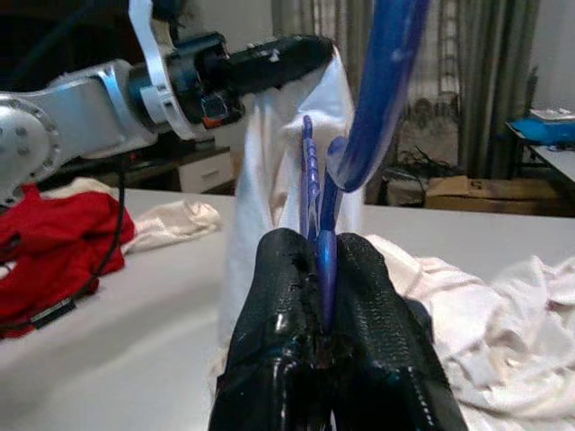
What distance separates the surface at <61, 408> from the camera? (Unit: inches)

~13 in.

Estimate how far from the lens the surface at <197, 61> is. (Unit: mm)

~235 mm.

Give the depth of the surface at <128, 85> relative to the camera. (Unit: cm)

~25 cm.

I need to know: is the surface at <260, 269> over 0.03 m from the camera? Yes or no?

Yes.

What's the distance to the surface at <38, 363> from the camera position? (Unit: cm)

~39 cm.

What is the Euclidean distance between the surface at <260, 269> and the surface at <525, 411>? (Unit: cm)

~29 cm.

